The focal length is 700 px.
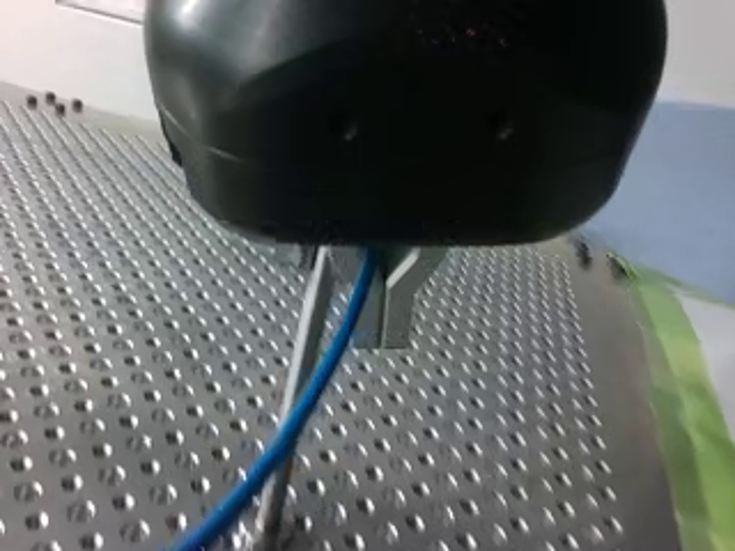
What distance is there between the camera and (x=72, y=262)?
38.8 cm

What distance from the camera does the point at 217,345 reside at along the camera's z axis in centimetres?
34.6

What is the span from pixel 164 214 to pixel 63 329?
17.4cm

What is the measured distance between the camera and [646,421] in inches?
15.01

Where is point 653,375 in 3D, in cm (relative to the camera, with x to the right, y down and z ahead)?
(17.4, 6.1, 43.7)

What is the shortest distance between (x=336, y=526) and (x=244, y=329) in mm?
141

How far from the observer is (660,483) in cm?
33.1

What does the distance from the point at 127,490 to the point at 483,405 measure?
183mm

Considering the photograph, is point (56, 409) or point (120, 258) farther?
point (120, 258)

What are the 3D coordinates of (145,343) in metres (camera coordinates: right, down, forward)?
(-0.107, 0.033, 0.331)

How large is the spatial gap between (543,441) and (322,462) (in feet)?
0.379

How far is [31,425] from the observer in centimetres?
26.1

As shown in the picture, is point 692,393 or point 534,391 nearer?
point 534,391

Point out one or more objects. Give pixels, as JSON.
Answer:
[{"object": "blue cable", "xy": [347, 329]}]

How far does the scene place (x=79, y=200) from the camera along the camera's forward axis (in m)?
0.471

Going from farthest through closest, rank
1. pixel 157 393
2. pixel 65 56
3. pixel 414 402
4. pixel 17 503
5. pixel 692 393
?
pixel 65 56
pixel 692 393
pixel 414 402
pixel 157 393
pixel 17 503

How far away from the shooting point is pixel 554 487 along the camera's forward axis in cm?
30.7

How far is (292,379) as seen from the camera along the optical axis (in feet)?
0.708
